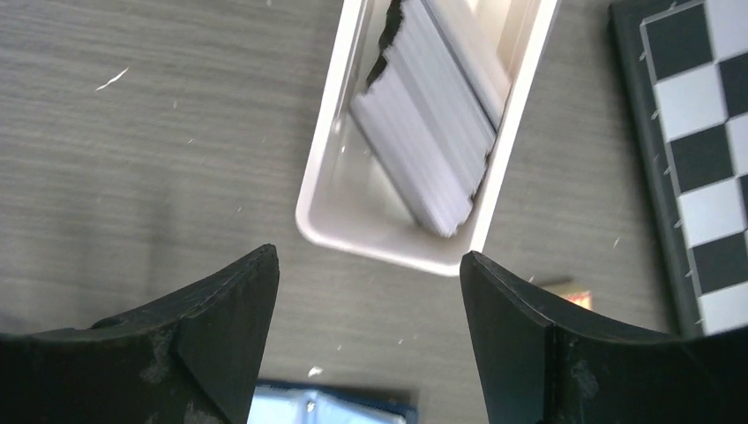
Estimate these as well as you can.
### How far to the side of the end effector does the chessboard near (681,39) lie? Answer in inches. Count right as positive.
+7.0

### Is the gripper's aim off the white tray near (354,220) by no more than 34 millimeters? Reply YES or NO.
NO

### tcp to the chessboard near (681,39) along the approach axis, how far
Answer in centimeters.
13.5

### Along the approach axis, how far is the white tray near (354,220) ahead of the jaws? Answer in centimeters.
6.7

